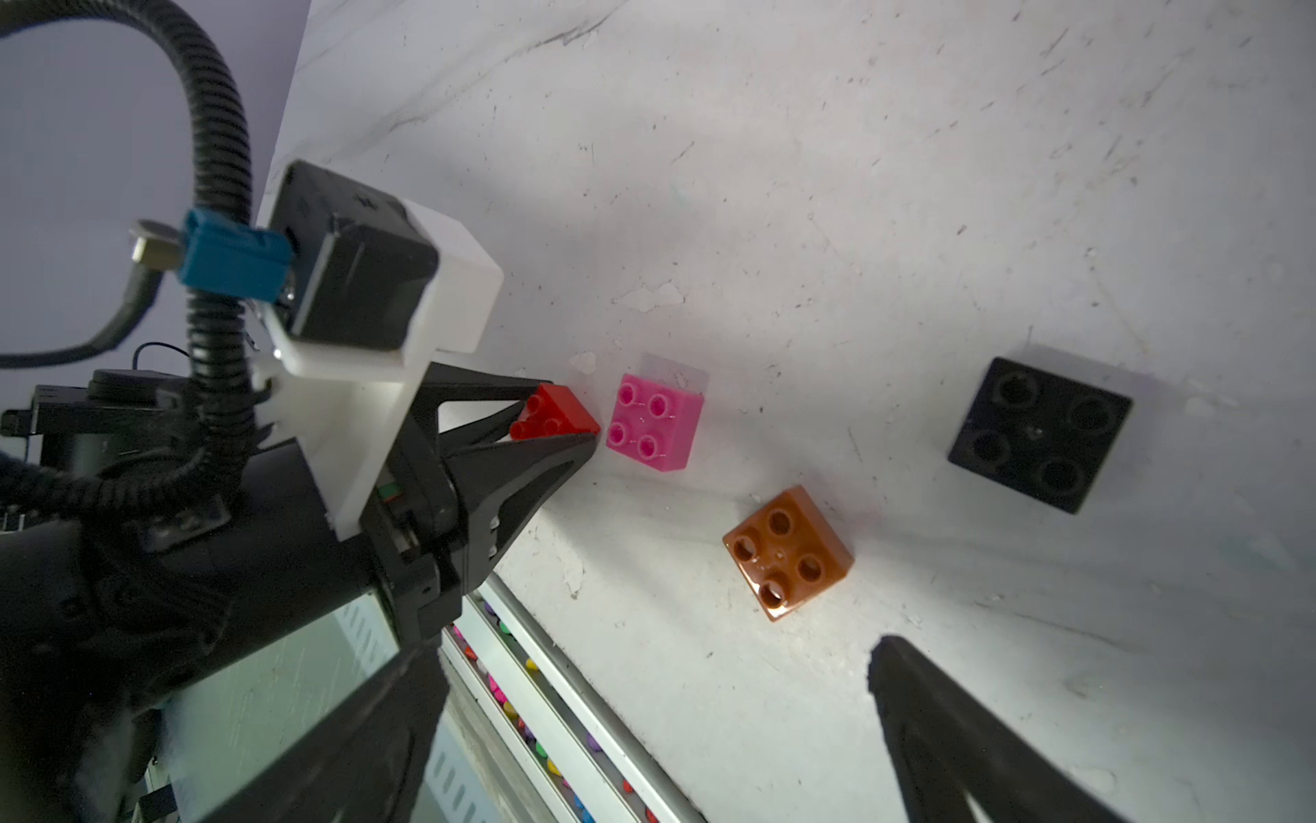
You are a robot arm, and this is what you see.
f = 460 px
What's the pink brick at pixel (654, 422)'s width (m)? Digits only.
0.036
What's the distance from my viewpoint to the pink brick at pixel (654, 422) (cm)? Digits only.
19.1
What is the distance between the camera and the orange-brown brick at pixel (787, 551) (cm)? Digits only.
16.0
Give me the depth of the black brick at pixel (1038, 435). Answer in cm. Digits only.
12.6
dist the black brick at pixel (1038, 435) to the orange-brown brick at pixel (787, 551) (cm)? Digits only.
7.8
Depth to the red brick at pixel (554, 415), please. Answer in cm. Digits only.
21.7
